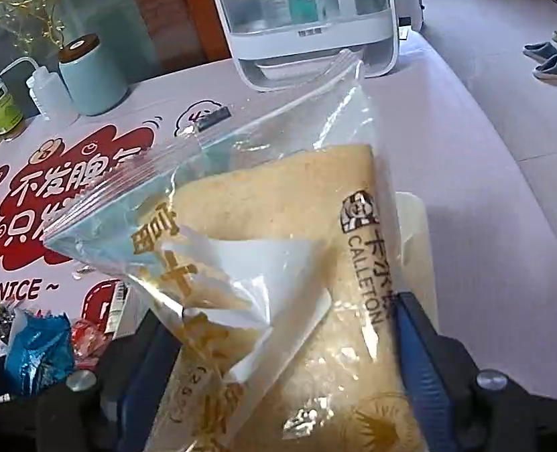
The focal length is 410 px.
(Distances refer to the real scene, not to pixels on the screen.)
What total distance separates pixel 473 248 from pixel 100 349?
1.289 feet

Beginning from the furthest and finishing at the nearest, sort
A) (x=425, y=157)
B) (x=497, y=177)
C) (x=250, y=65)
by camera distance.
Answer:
1. (x=250, y=65)
2. (x=425, y=157)
3. (x=497, y=177)

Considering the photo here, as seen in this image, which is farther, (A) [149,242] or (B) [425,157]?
(B) [425,157]

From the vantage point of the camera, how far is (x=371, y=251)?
11.0 centimetres

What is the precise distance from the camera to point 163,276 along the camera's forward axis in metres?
0.109

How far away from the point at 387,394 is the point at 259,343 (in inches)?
1.39

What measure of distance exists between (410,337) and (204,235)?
0.204 ft

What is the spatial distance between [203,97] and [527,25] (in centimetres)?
227.7

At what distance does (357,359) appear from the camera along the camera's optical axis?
0.328 feet

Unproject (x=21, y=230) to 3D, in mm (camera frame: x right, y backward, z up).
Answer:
(-404, -556, -14)

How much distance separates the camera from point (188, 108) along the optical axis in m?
0.652

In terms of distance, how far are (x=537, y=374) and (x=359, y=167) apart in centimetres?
29.9

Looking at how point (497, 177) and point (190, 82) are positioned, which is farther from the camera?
point (190, 82)

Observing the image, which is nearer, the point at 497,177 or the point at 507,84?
the point at 497,177

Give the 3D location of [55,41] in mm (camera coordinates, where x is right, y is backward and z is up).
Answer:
(-471, -702, 375)

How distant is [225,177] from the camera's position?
120mm

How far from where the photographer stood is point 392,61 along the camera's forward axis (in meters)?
0.564

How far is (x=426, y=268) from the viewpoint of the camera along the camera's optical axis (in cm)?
29.5

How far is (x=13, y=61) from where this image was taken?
0.737 metres

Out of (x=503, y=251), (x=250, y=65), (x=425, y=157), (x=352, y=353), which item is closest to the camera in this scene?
(x=352, y=353)

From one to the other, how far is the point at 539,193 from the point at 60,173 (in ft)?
4.668

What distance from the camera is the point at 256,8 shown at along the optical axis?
52.6 centimetres

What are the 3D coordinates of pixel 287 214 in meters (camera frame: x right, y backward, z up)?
(0.002, -0.112, 0.003)
